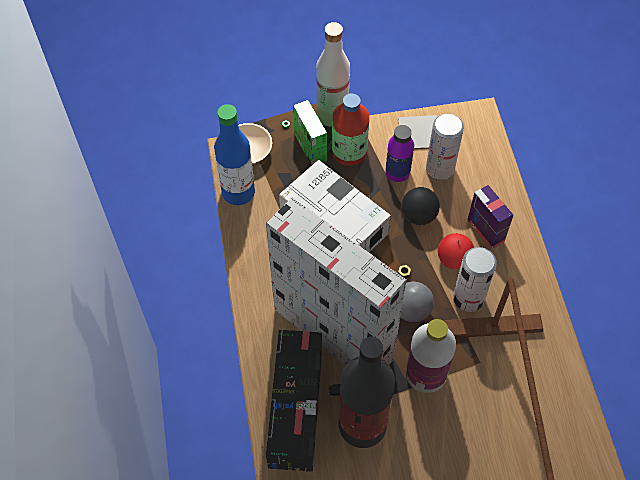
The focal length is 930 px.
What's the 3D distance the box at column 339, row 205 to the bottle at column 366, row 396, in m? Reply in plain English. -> I get 0.42m.
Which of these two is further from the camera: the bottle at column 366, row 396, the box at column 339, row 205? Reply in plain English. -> The box.
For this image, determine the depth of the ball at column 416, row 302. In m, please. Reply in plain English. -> Close to 1.49m.
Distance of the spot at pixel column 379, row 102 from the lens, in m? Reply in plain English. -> Estimated at 2.93m.
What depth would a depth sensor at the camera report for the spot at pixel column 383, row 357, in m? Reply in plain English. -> I'd say 1.44m.
